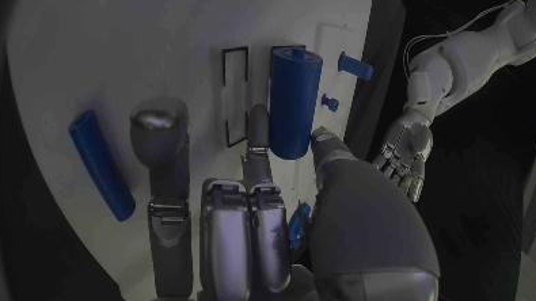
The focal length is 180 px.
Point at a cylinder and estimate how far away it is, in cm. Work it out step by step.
Location: (291, 99)
Edge pixels: (268, 101), (316, 104)
Apparent size = √((316 − 268)² + (104 − 101)²) = 48 px
Actual size ≈ 3.2 cm
Depth = focal length × actual size ÷ apparent size = 180 × 3.2 ÷ 48 = 12.0 cm
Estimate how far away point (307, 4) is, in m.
0.15
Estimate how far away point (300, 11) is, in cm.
14.3
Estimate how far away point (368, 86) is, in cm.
38.2
